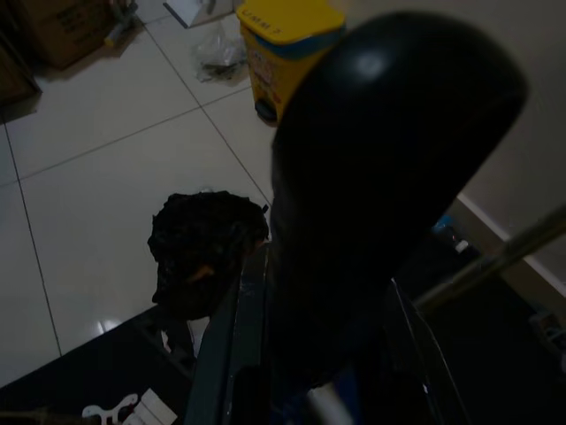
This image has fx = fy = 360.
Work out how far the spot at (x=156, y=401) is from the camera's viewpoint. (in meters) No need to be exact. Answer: 0.63
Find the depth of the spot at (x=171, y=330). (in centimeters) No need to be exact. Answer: 70
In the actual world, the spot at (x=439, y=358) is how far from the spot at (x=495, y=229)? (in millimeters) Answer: 752
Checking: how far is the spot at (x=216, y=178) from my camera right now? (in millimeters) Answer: 903
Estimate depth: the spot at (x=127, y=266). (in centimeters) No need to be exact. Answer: 79
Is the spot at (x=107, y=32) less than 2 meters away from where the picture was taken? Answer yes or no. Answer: Yes
